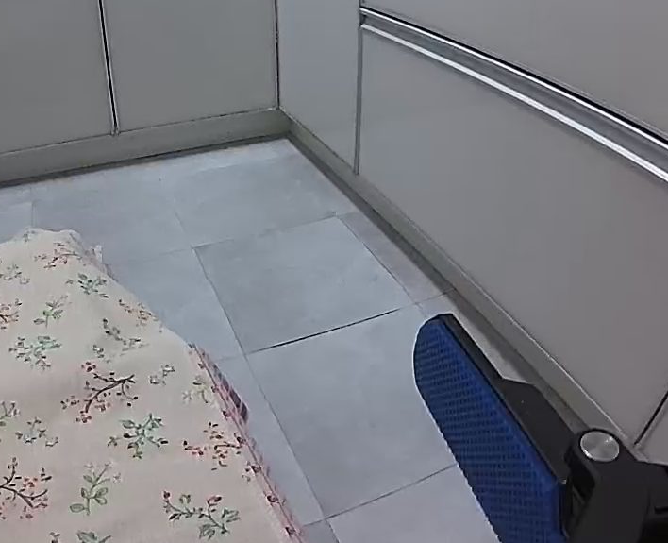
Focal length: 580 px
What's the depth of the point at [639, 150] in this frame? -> approximately 53.7 cm
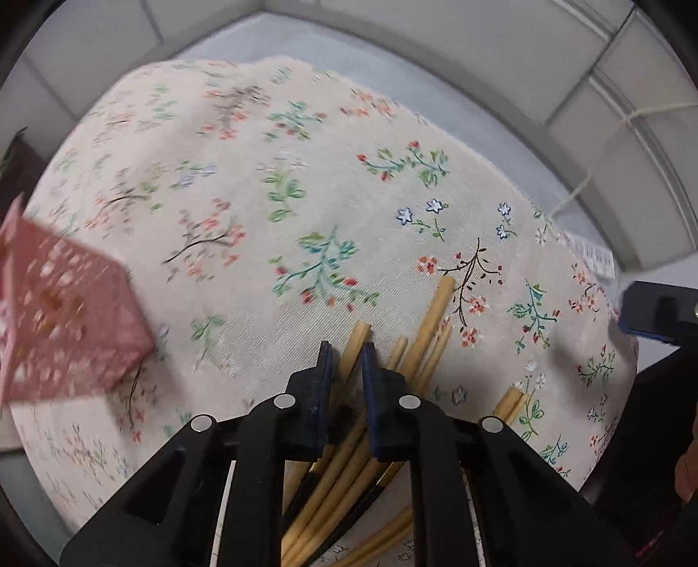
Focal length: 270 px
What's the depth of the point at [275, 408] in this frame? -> approximately 7.4 cm
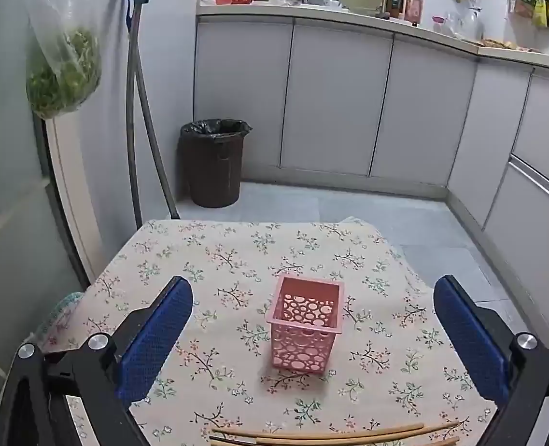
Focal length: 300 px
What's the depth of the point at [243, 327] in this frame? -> approximately 39.7 cm
